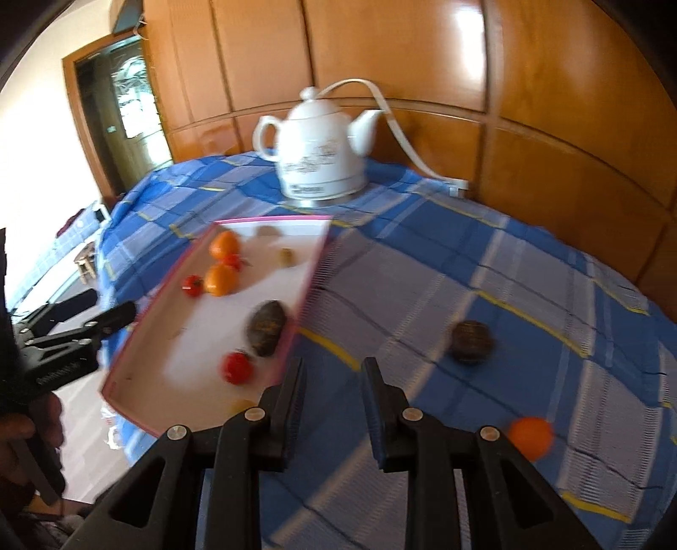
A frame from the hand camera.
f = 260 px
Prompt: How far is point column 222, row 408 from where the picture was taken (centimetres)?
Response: 19.3

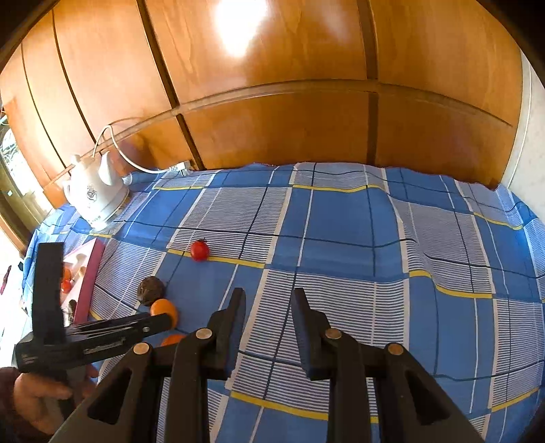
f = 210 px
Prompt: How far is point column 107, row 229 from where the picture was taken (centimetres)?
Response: 39.4

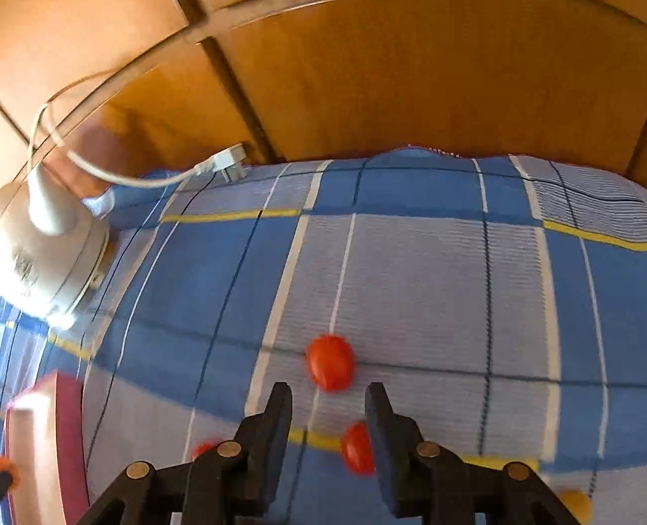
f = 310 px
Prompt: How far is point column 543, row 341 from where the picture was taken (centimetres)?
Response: 13.8

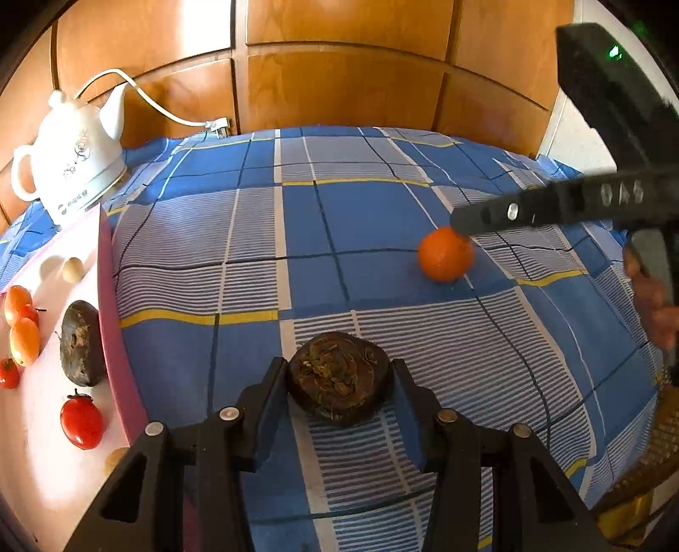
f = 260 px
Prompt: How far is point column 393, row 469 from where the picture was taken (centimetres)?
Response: 9.5

